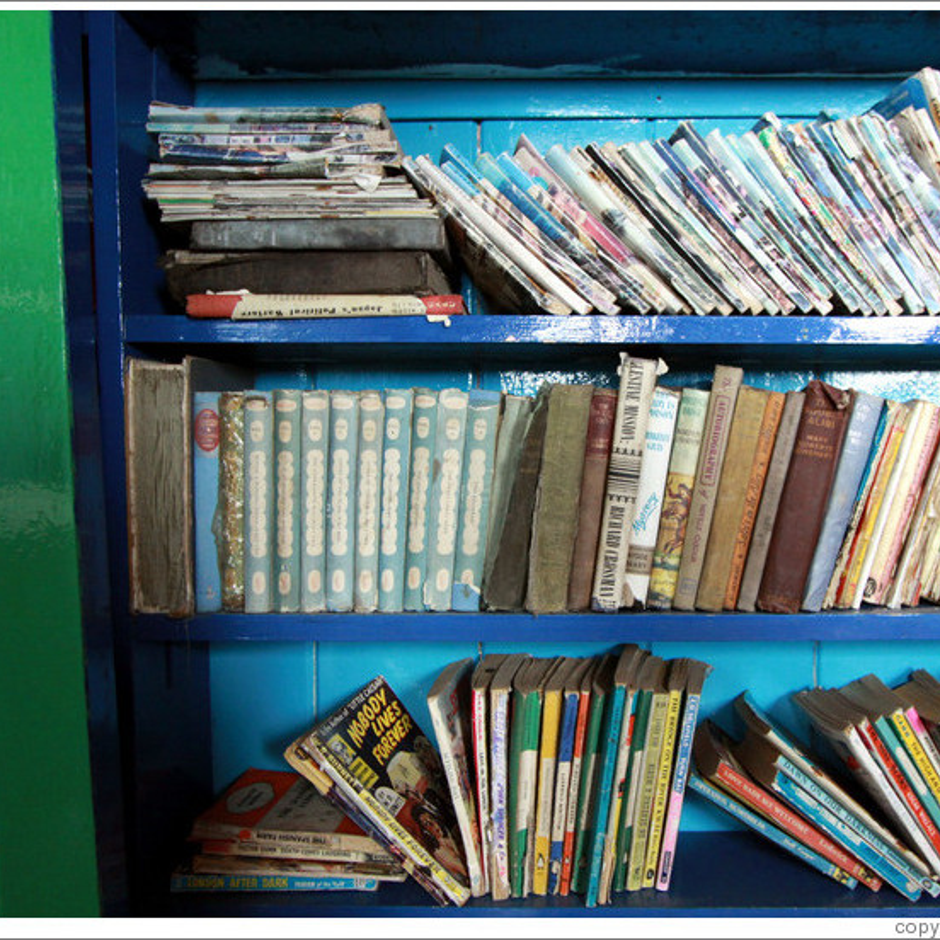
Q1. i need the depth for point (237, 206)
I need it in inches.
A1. around 26.3 in

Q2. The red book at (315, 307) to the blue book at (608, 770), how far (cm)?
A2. around 44.1 cm

